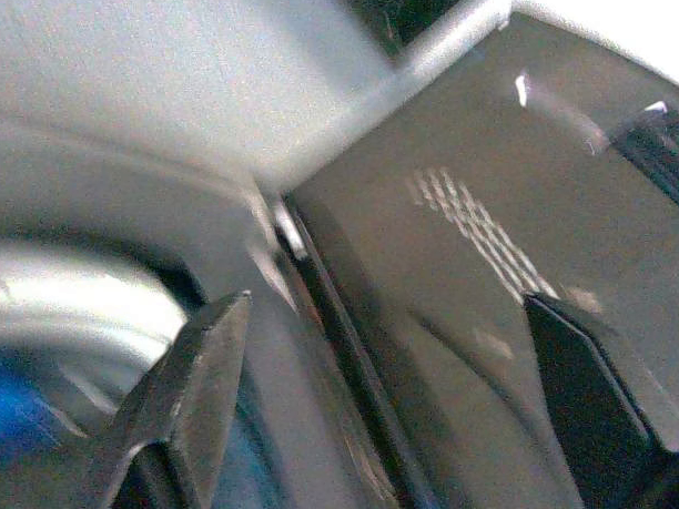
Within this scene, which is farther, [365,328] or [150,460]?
[365,328]

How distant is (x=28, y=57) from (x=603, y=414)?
1.503 ft

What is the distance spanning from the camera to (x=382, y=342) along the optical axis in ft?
1.105

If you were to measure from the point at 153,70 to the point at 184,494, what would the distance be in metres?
0.434

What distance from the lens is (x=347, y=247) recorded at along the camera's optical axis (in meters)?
0.381

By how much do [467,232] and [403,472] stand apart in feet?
0.572

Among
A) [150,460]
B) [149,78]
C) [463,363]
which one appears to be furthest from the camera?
[149,78]

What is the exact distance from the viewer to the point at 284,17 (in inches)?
17.44

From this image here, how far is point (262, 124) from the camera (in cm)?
51.6

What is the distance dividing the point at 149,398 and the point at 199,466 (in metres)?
0.014

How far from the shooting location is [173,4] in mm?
389

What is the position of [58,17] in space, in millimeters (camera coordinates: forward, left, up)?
(358, 226, 191)

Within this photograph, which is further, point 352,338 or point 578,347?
point 352,338

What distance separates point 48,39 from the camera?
36.5cm

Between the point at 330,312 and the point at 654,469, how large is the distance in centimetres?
30.6

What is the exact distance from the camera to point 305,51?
47.5 centimetres

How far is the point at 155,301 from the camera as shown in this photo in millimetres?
374

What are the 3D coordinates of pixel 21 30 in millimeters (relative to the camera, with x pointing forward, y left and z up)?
(353, 251, 177)

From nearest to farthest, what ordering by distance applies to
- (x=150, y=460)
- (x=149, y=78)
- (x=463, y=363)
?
(x=150, y=460) < (x=463, y=363) < (x=149, y=78)

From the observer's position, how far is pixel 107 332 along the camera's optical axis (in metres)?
0.363

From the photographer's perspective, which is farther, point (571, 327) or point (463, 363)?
point (463, 363)

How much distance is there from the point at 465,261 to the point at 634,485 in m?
0.265

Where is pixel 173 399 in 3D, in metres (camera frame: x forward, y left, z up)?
(0.073, 0.027, -0.023)
